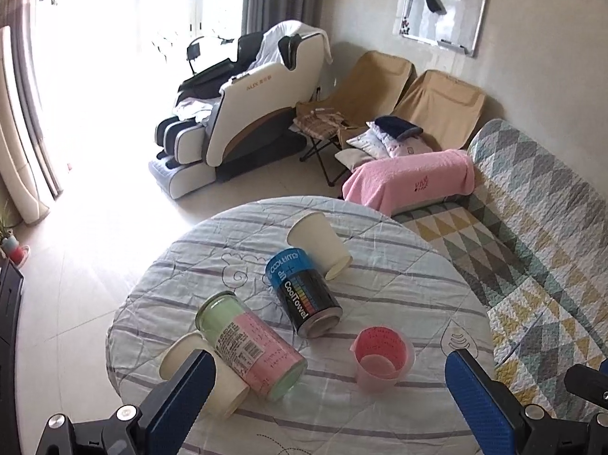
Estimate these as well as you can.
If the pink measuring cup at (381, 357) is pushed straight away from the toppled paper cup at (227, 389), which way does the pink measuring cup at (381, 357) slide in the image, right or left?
right
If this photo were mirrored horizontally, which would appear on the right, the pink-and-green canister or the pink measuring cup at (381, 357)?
the pink-and-green canister
